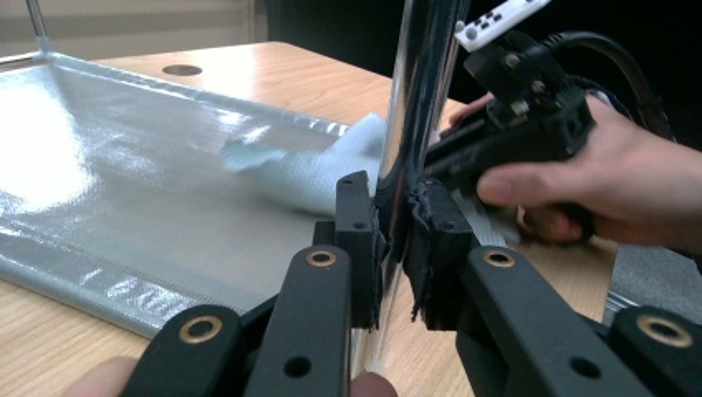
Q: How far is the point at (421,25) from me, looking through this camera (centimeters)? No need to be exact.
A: About 7 cm.
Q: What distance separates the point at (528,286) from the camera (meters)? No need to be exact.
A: About 0.06 m.
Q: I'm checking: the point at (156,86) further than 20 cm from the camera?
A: Yep.
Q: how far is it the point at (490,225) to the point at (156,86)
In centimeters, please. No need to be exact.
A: About 39 cm.
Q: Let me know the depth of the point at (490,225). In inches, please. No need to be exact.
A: About 10 in.
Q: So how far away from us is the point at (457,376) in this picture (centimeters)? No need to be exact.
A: About 17 cm.
